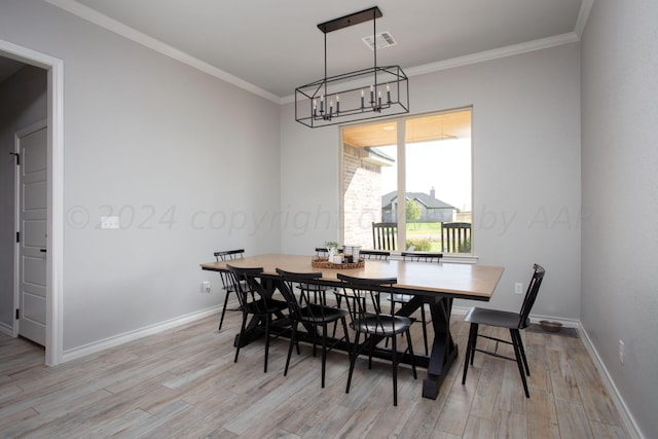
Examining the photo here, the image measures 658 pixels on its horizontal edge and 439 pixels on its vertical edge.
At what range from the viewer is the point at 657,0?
168 centimetres

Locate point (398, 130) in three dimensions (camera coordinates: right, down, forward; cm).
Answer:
(98, -127, 500)

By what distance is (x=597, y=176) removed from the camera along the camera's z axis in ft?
9.84

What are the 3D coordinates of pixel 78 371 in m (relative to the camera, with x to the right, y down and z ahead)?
(-2.06, 1.25, 2.89)

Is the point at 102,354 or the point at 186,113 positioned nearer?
the point at 102,354

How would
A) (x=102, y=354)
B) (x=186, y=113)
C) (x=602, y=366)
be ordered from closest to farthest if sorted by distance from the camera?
(x=602, y=366) < (x=102, y=354) < (x=186, y=113)

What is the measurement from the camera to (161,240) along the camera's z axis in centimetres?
394

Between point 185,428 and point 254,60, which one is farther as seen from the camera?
point 254,60

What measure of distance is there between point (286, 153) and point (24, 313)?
3.89m

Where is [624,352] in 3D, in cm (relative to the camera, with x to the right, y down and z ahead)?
(181, 81, 216)

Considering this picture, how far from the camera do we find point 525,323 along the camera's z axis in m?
2.48

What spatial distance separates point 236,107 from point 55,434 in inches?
161

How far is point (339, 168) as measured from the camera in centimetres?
544

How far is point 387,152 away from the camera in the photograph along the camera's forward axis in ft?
16.8

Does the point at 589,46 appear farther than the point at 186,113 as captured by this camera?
No

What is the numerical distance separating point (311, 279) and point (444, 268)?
119cm

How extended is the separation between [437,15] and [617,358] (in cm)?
322

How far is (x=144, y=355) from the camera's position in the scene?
10.6ft

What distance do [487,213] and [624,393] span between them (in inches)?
95.6

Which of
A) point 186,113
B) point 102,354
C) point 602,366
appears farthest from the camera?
point 186,113

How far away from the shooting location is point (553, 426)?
2062mm

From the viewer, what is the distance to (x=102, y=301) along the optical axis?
3.37 metres

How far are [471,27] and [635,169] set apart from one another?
2.39 meters
